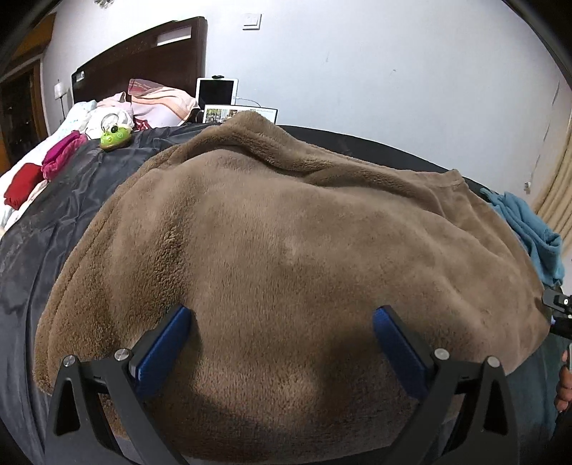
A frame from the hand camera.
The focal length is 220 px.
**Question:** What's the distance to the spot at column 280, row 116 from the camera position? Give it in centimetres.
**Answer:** 88.1 cm

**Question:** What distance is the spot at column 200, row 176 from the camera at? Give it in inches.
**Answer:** 5.9 in

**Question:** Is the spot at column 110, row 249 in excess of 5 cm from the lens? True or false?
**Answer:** true

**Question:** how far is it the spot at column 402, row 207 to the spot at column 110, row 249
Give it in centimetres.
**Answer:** 24.3 cm

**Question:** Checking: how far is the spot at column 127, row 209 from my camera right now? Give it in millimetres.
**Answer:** 126 mm

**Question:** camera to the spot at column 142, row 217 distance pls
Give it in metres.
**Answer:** 0.121 m

